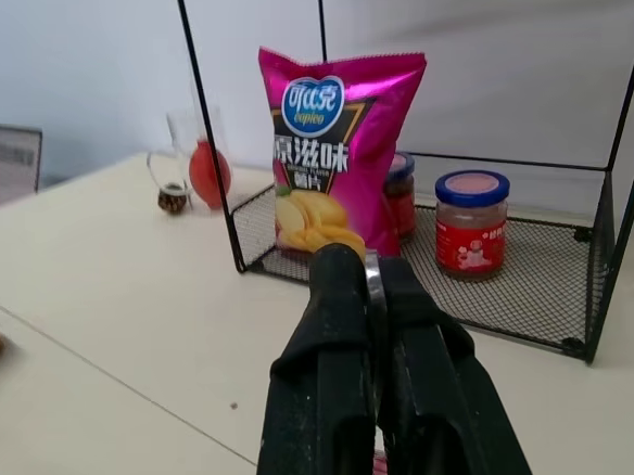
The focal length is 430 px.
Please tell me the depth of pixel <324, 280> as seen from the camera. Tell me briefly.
3.3 inches.
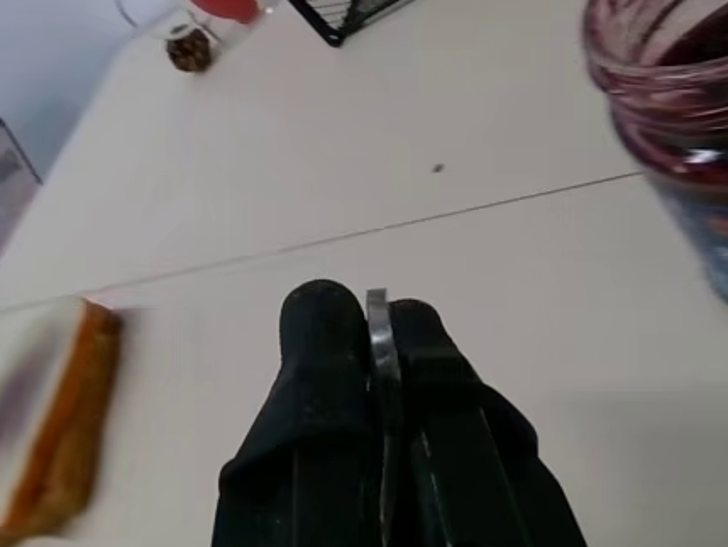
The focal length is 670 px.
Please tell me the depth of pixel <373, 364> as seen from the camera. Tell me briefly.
3.1 inches.
